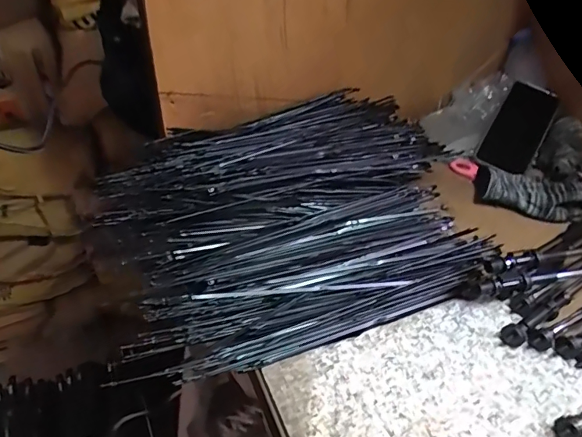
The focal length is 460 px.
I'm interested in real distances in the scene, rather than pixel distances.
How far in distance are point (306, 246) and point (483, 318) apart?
183 mm

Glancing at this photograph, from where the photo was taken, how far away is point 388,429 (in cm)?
34.8

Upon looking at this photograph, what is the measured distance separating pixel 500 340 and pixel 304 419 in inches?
7.56

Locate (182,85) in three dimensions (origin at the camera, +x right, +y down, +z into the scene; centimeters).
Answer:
(-14.4, -17.7, 61.3)

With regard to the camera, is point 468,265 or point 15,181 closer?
point 468,265

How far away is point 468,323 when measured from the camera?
1.407ft

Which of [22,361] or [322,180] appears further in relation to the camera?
[22,361]

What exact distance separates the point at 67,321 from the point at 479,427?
1.247 meters

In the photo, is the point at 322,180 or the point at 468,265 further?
the point at 322,180

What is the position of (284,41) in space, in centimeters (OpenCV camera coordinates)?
(-0.9, -23.8, 61.9)

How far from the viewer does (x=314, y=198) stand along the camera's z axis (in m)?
0.520

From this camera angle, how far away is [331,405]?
362mm

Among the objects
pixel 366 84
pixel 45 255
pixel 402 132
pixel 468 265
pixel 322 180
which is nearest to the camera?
pixel 468 265

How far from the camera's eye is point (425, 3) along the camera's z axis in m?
0.663

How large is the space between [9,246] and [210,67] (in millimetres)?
869

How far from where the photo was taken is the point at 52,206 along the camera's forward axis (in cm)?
109.1

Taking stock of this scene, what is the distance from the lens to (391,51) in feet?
2.326

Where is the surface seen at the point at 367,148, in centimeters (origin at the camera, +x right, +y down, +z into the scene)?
(9.3, -8.6, 56.1)

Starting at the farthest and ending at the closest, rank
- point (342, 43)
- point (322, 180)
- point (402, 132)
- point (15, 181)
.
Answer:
point (15, 181), point (342, 43), point (402, 132), point (322, 180)

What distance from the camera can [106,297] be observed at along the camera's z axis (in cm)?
129.3

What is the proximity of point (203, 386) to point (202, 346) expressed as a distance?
0.447 m

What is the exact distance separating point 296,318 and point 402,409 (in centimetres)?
11.4

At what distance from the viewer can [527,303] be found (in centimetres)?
43.0
